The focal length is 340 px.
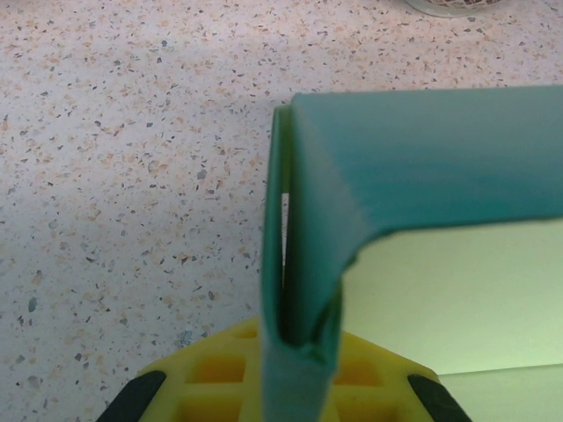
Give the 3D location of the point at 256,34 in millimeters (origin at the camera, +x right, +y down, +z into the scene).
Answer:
(-14, -96, 186)

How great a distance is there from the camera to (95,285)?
138 millimetres

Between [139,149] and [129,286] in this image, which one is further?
[139,149]

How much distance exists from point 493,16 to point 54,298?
260 mm

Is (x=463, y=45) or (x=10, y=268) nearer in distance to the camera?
(x=10, y=268)

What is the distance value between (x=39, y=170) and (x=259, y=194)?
104mm

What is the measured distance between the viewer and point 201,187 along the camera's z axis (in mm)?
153

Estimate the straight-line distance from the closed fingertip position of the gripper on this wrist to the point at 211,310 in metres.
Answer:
0.050

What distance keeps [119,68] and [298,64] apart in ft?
0.309

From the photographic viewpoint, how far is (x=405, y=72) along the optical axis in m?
0.175

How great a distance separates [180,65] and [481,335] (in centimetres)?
17.8

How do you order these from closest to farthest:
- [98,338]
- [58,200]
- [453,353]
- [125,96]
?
[453,353]
[98,338]
[58,200]
[125,96]

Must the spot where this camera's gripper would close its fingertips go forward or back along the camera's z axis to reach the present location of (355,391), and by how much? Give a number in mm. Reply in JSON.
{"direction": "back", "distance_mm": 36}

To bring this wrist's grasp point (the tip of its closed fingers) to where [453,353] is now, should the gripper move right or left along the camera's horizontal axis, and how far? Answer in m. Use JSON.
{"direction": "right", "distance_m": 0.054}

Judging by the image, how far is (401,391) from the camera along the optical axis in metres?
0.057

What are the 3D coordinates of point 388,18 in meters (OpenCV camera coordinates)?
(0.060, -0.107, 0.189)

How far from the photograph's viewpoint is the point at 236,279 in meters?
0.138

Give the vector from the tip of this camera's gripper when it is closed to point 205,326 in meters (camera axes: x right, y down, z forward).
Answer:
(-0.031, 0.011, 0.039)

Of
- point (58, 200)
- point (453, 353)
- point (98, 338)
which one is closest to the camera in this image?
point (453, 353)

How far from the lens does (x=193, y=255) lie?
14.2 centimetres

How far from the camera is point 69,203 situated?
0.151 m

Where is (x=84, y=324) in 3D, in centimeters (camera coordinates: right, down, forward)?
(-7.7, 4.5, 13.2)

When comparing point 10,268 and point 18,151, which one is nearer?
point 10,268

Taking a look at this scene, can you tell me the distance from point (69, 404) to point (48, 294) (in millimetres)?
42

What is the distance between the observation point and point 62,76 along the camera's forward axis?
177mm

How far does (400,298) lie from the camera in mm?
87
